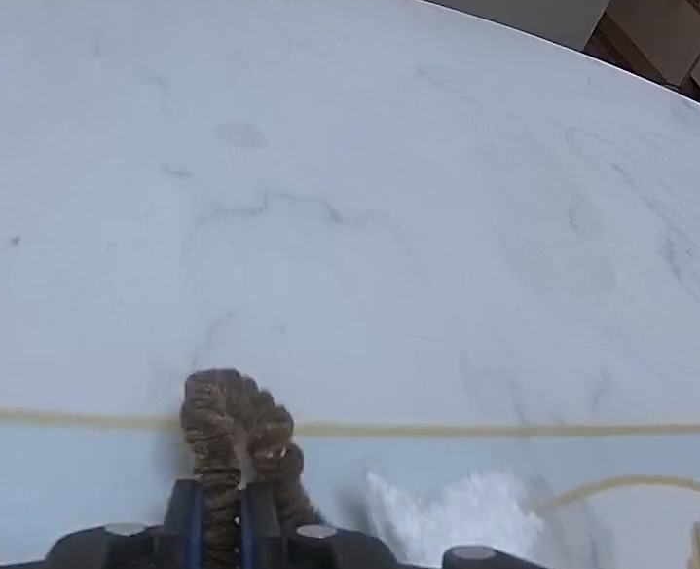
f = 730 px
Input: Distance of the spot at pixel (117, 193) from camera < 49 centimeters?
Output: yes
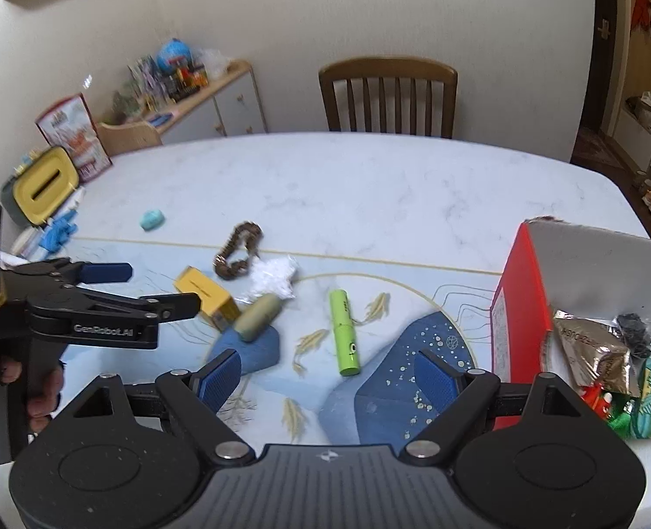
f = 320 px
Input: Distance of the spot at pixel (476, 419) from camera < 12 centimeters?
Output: yes
